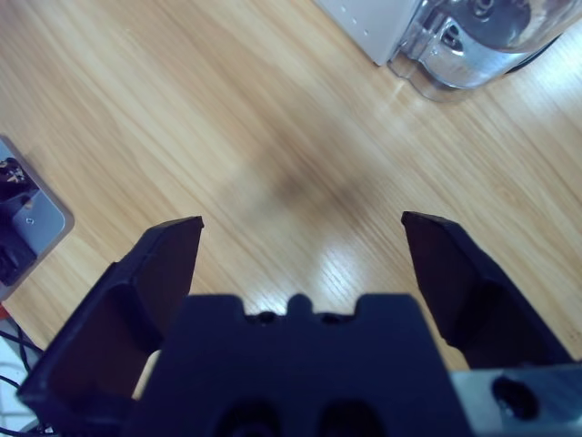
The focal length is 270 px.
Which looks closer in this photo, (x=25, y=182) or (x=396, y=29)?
(x=396, y=29)

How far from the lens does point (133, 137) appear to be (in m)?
0.226

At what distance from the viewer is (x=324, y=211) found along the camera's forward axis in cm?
22.5

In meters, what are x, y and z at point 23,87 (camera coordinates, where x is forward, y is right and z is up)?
(0.226, -0.243, 0.126)

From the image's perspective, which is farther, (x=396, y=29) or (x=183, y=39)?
(x=183, y=39)

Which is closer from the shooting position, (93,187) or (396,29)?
(396,29)

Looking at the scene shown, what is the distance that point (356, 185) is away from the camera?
224mm

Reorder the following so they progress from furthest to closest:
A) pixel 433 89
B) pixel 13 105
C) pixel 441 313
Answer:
pixel 13 105 > pixel 433 89 > pixel 441 313

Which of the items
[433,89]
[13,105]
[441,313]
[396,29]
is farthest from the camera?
[13,105]

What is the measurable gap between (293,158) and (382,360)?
0.197m

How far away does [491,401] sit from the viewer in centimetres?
4.3

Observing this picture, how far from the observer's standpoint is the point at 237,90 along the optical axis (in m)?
0.222

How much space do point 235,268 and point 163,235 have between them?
0.142 metres

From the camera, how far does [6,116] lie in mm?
228

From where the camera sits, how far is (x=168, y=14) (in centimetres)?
22.0

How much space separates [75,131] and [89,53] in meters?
0.068

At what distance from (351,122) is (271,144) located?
0.068m

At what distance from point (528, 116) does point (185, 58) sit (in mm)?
286

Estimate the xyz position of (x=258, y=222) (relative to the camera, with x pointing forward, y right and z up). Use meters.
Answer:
(0.227, -0.034, 0.007)

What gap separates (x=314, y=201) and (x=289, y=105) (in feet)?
0.267

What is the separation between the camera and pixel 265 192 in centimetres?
22.6

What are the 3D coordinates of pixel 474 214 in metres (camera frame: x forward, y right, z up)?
(0.222, 0.145, 0.014)

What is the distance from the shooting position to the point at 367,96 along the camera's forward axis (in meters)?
0.220
